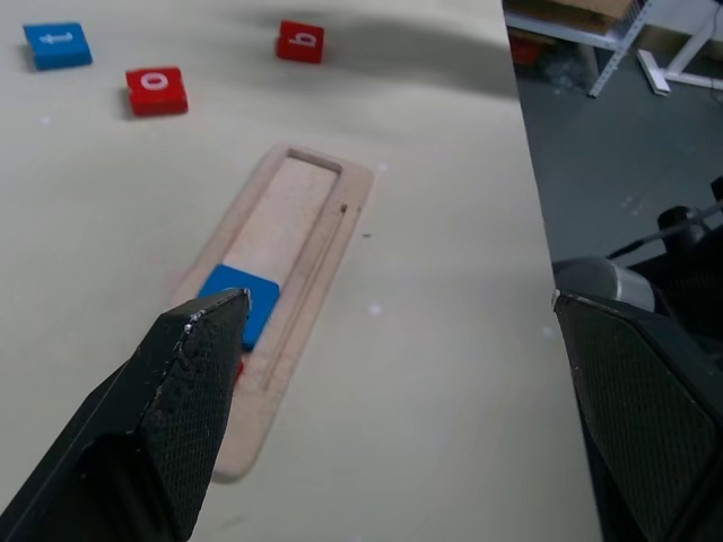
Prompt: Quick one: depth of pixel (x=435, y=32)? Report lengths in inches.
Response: Looks like 13.9 in.

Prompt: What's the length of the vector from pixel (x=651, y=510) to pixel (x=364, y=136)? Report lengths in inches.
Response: approx 9.6 in

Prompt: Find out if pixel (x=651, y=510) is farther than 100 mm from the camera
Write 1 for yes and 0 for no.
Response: 0

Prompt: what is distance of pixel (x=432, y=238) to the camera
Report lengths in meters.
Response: 0.241 m, roughly.

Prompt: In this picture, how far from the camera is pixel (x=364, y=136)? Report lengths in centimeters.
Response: I'd estimate 27.5 cm.

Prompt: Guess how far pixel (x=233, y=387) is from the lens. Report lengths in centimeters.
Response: 9.4 cm, roughly.

